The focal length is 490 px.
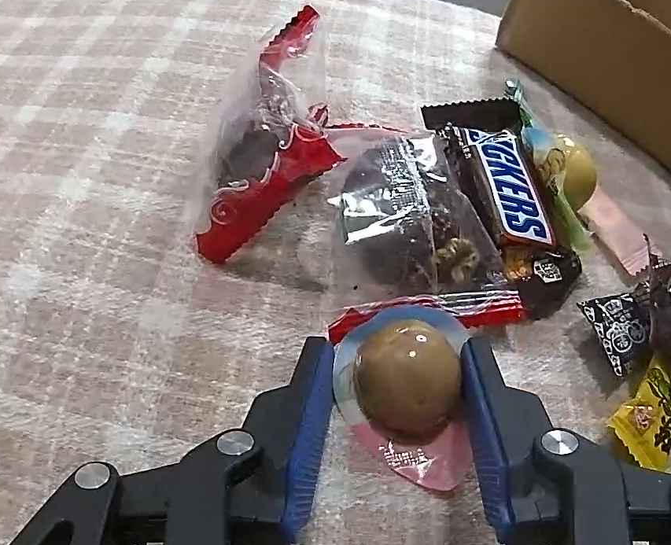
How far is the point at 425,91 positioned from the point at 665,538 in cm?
19.3

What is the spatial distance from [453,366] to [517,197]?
65 millimetres

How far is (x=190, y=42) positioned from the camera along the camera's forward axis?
20.3 cm

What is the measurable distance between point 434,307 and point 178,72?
0.486 feet

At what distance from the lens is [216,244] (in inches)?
5.46

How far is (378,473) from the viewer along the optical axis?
11.3 centimetres

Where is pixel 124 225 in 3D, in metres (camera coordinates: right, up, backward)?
(-0.068, 0.014, -0.144)

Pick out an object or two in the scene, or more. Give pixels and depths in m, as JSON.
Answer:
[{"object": "desk", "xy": [13, 192], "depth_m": 0.145}, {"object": "brown ball candy", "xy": [407, 375], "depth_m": 0.110}]

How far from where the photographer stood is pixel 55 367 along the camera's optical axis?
0.380 feet

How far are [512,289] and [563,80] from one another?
0.14 metres

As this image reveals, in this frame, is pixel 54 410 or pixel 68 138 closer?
pixel 54 410

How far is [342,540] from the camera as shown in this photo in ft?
0.34

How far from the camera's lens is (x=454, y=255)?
13.3cm

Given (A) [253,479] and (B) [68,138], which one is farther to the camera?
(B) [68,138]

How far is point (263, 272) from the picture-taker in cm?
14.2

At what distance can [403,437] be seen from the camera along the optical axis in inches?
4.61

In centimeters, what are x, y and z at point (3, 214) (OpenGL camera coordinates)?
(-11.7, 1.7, -14.0)

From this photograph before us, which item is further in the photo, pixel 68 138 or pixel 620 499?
pixel 68 138
